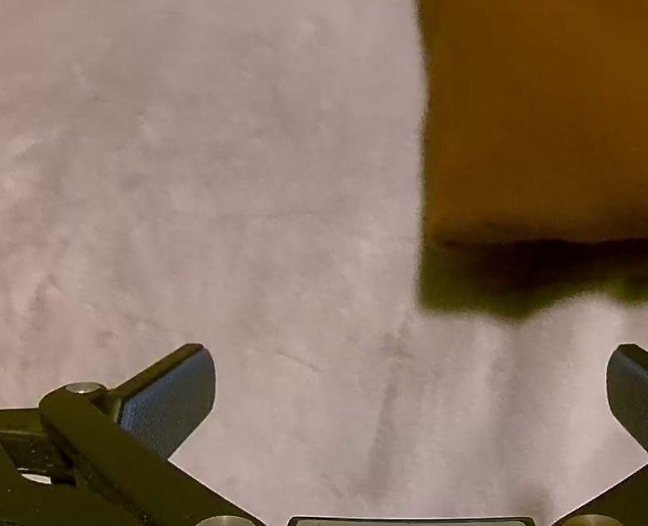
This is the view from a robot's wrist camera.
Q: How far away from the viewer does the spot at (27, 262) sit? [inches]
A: 11.5 in
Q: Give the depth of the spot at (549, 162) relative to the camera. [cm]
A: 21.0 cm
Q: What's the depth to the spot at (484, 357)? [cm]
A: 23.0 cm
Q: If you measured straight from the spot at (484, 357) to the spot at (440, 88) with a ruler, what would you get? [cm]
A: 11.1 cm
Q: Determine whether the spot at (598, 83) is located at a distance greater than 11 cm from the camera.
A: yep
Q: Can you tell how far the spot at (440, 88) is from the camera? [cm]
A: 24.8 cm
